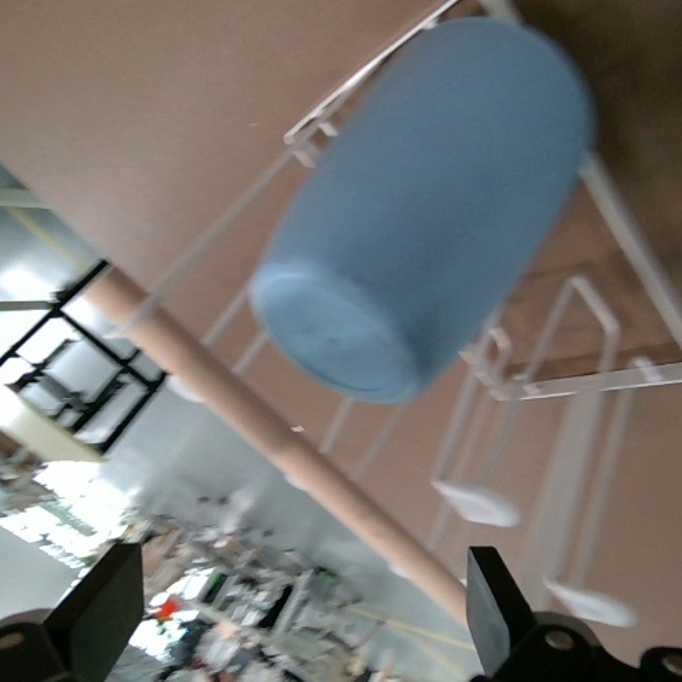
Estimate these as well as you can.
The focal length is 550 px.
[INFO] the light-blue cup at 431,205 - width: 7.5 cm
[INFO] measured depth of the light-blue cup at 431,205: 15.6 cm
